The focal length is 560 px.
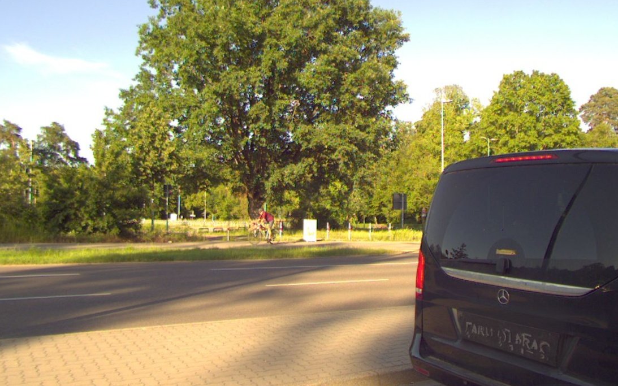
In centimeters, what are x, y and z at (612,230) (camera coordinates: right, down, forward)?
(154, 18, 283)

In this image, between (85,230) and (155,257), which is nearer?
(155,257)

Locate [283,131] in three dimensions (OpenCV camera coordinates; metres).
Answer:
(-1.87, -4.29, 40.96)

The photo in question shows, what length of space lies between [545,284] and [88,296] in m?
7.43

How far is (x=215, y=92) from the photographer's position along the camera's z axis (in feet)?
119

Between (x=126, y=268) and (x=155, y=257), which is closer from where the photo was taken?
(x=126, y=268)

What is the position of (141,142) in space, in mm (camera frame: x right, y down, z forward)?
(-8182, -2354, 27243)

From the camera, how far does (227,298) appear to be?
28.8ft

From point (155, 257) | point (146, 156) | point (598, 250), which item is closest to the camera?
point (598, 250)

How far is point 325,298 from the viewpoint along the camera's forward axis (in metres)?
8.82

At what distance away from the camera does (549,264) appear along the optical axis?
123 inches

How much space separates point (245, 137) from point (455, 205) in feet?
132

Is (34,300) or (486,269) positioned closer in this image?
(486,269)

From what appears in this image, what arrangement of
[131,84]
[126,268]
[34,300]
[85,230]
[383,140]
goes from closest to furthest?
[34,300], [126,268], [85,230], [383,140], [131,84]

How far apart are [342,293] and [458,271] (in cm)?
591

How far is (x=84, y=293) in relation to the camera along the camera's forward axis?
347 inches

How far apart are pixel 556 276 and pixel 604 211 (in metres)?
0.44

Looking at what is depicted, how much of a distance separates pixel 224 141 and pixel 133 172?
10.1 meters

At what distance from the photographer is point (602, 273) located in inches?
112

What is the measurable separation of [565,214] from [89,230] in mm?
24392

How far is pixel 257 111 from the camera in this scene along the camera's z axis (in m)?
34.2

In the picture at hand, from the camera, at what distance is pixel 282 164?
1607 inches

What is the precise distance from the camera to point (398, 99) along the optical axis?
4127 centimetres
